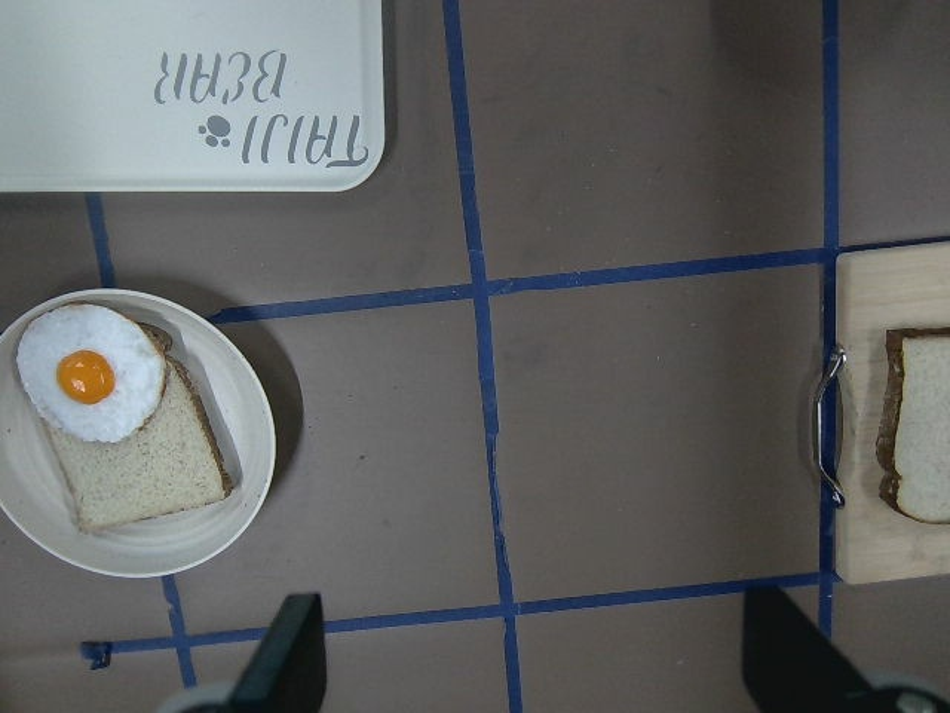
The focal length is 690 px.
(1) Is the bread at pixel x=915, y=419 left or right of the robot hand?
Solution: right
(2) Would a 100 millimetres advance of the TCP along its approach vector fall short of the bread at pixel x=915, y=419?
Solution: yep
